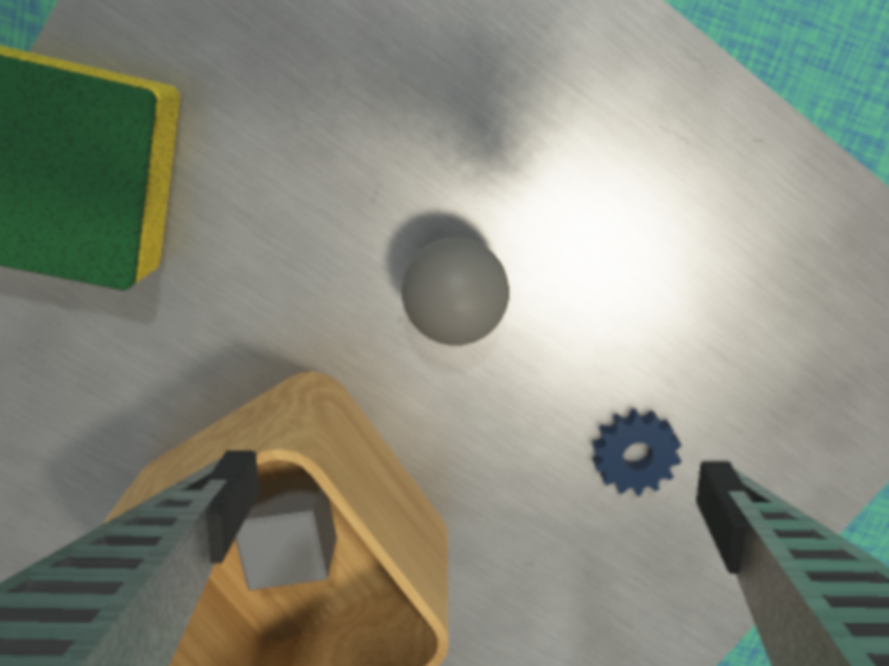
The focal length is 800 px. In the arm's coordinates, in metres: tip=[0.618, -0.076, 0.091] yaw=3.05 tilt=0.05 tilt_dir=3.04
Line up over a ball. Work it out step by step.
Ball: at (454, 291)
Spot straight below the gripper: (467, 315)
Error right in the image ≈ -0.004 m
Error up in the image ≈ 0.009 m
Image right, in the arm's axes = (cos(yaw), sin(yaw)) = (cos(3.05), sin(3.05)) = (-0.996, 0.091)
Image up, in the arm's axes = (-sin(yaw), cos(yaw)) = (-0.091, -0.996)
Move = error right · image right + error up · image up = -0.004 · (-0.996, 0.091) + 0.009 · (-0.091, -0.996) = (0.003, -0.009) m
New position = tip + move = (0.618, -0.076) + (0.003, -0.009) = (0.621, -0.085) m
Length of the move = √(0.003² + (-0.009)²) = 0.009 m
Lined up before moving (within 0.02 m)? 0.009 < 0.02, so yes
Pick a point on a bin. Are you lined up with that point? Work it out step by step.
Bin: at (310, 635)
Spot straight below the gripper: (467, 315)
Error right in the image ≈ -0.065 m
Error up in the image ≈ -0.157 m
Image right, in the arm's axes = (cos(yaw), sin(yaw)) = (cos(3.05), sin(3.05)) = (-0.996, 0.091)
Image up, in the arm's axes = (-sin(yaw), cos(yaw)) = (-0.091, -0.996)
Move = error right · image right + error up · image up = -0.065 · (-0.996, 0.091) + (-0.157) · (-0.091, -0.996) = (0.079, 0.150) m
New position = tip + move = (0.618, -0.076) + (0.079, 0.150) = (0.697, 0.074) m
Length of the move = √(0.079² + 0.150²) = 0.170 m
Lined up (within 0.02 m)? 0.170 ≥ 0.02, so no
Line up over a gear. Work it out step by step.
Gear: at (647, 464)
Spot straight below the gripper: (467, 315)
Error right in the image ≈ 0.077 m
Error up in the image ≈ -0.076 m
Image right, in the arm's axes = (cos(yaw), sin(yaw)) = (cos(3.05), sin(3.05)) = (-0.996, 0.091)
Image up, in the arm's axes = (-sin(yaw), cos(yaw)) = (-0.091, -0.996)
Move = error right · image right + error up · image up = 0.077 · (-0.996, 0.091) + (-0.076) · (-0.091, -0.996) = (-0.070, 0.083) m
New position = tip + move = (0.618, -0.076) + (-0.070, 0.083) = (0.548, 0.007) m
Length of the move = √((-0.070)² + 0.083²) = 0.109 m
Lined up before moving (within 0.02 m)? 0.109 ≥ 0.02, so no
